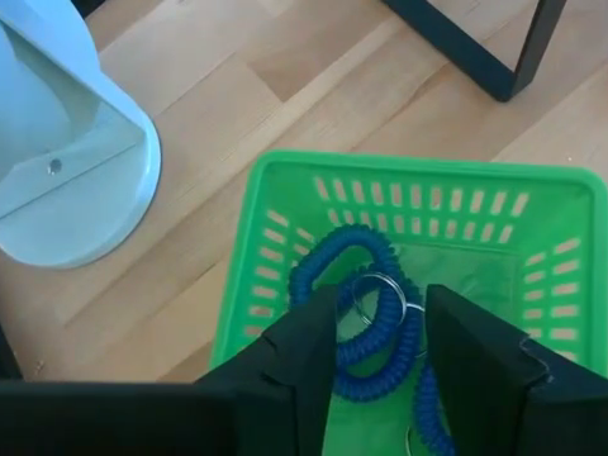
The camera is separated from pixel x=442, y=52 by 20cm.
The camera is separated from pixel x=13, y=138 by 16cm.
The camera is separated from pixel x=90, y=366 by 21cm.
